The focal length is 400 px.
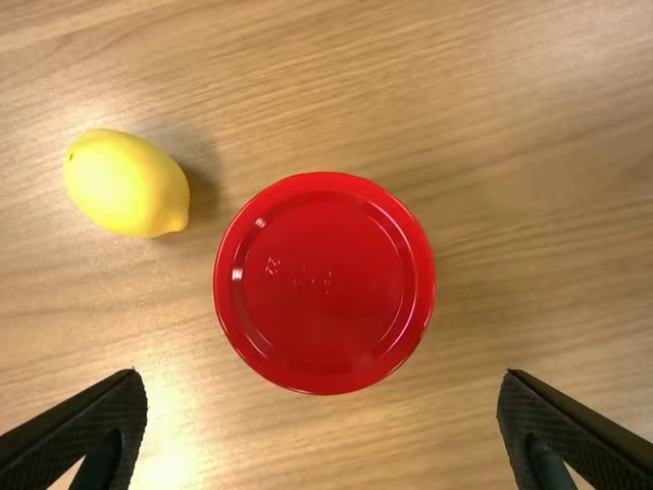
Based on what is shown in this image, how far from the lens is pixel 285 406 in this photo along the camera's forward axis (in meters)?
0.216

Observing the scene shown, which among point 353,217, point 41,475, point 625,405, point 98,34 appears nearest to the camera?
point 41,475

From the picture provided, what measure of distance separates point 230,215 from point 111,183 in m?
0.064

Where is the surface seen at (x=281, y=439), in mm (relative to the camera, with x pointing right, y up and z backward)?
(-21, -105, -215)

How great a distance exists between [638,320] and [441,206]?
12.1 cm

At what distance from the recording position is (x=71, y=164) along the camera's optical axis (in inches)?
7.40

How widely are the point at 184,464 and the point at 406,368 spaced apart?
0.437 ft

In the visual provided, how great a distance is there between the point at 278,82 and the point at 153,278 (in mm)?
135

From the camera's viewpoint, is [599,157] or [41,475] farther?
[599,157]

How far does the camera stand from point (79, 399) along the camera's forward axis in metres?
0.075

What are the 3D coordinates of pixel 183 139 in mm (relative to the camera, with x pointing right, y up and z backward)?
(-80, 63, -232)

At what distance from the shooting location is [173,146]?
23.2cm

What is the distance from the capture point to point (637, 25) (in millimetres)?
224

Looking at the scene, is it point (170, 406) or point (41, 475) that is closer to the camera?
point (41, 475)

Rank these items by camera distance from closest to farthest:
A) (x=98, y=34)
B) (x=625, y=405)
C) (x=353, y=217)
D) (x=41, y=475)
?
1. (x=41, y=475)
2. (x=353, y=217)
3. (x=625, y=405)
4. (x=98, y=34)

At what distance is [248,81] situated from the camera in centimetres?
23.3

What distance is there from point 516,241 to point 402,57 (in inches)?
4.88

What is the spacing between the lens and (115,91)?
0.237 meters

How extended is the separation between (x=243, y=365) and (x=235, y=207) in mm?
89

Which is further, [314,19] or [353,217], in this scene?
[314,19]

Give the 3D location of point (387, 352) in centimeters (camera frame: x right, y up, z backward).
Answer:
(1.8, -2.9, -10.7)

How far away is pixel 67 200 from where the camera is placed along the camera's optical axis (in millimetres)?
233

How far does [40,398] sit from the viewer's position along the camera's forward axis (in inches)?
8.79
